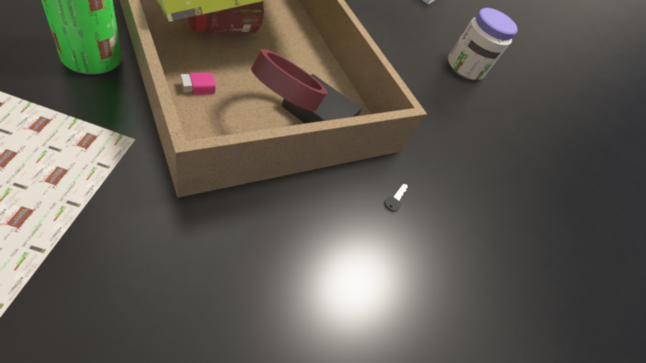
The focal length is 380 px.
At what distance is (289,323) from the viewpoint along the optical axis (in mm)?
353

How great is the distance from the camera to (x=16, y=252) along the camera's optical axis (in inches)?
12.71

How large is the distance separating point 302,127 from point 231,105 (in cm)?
13.7

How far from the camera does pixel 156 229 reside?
0.368m

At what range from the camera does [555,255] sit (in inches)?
19.67

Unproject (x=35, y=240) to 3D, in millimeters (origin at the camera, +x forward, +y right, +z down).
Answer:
(332, -253, 52)

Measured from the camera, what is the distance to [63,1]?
37.5 cm

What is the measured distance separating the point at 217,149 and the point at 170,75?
193mm

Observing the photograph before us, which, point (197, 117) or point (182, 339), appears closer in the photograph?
point (182, 339)

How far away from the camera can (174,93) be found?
470 mm

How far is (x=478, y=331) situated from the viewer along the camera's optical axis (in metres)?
0.403

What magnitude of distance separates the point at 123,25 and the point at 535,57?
31.41 inches

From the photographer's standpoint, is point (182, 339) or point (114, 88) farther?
point (114, 88)

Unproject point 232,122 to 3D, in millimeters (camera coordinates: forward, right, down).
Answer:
(470, -113, -74)

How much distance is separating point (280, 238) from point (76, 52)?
310 millimetres

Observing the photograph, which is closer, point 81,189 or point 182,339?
point 182,339

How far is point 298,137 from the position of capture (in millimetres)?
397
